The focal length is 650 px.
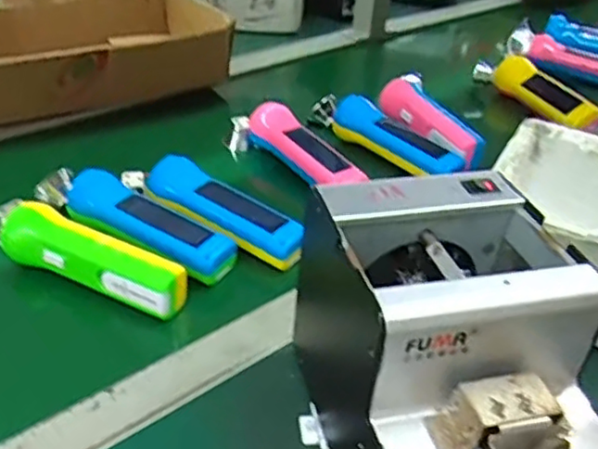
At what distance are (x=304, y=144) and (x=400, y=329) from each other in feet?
1.36

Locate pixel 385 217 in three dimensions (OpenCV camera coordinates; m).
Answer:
(0.049, -0.004, 0.369)

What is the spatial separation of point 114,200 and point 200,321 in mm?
128

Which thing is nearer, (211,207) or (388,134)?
(211,207)

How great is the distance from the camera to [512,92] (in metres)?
0.87

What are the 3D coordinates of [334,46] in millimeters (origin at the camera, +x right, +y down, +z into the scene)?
(55, -277, 1008)

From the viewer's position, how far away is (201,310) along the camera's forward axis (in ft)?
1.81

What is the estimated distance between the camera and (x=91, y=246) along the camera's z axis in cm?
49.7

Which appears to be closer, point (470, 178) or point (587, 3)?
point (470, 178)

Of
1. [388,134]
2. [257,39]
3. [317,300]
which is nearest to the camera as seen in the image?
[317,300]

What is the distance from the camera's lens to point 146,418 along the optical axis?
0.42 meters

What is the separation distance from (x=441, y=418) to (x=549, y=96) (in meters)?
0.61

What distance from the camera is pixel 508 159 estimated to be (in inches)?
21.53

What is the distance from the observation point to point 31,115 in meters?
0.73

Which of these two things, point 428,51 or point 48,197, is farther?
point 428,51

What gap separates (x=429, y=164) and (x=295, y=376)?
0.31m

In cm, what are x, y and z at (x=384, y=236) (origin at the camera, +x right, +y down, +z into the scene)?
(4.9, 0.7, 37.7)

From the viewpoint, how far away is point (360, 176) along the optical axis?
643 mm

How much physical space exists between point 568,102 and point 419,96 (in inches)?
7.50

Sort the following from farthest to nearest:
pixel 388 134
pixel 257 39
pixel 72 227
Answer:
pixel 257 39 > pixel 388 134 > pixel 72 227

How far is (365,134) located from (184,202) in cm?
23.4

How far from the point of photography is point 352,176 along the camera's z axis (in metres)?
0.64

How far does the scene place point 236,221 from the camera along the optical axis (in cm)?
56.3
